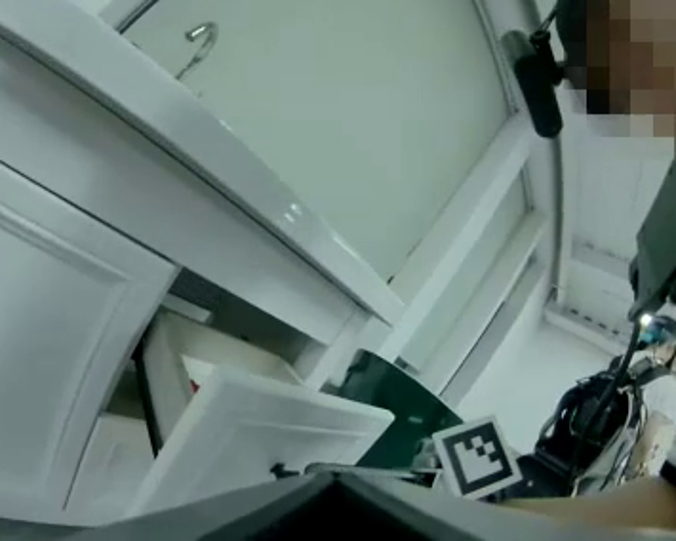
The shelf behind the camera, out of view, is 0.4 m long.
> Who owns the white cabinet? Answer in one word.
Unknown
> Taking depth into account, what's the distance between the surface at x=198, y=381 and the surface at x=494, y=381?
roughly 3.72 m
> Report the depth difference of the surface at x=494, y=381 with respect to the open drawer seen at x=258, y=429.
by 2.93 m
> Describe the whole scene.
The view is tilted and shows white cabinetry with an open drawer near the bottom. A square black-and-white marker and a dark green panel are to the right of the drawer, with dark cables further right. A metal hook-shaped piece stands out against a pale surface near the top.
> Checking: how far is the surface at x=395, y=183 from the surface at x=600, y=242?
About 2.51 m, straight-line.
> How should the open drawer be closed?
Push its front panel gently and evenly until it slides all the way in.
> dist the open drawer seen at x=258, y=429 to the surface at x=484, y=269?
Close to 2.40 m.
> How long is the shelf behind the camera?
The shelf behind the camera is 0.4 m long.
